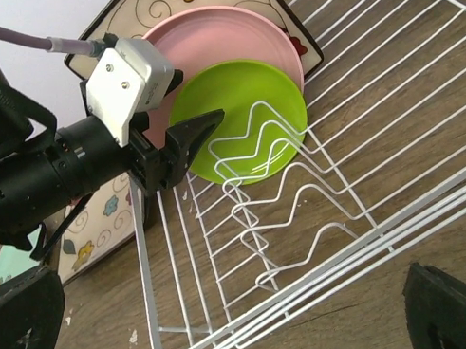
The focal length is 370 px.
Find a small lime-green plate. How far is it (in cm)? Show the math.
Position in the image: (230, 85)
Endpoints: (215, 64), (266, 178)
Size in pixels = sqrt((266 - 215)**2 + (178 - 64)**2) = 125 px
True size ~ 14.2 cm
Distance from the camera = focal length * true size / size in pixels = 370 * 14.2 / 125 = 42.0 cm
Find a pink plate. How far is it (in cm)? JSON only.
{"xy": [200, 38], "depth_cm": 37.8}
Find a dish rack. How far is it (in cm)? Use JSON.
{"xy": [419, 131], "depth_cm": 35.6}
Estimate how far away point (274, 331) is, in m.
0.36
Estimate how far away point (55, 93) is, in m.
0.74
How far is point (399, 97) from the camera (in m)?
0.39
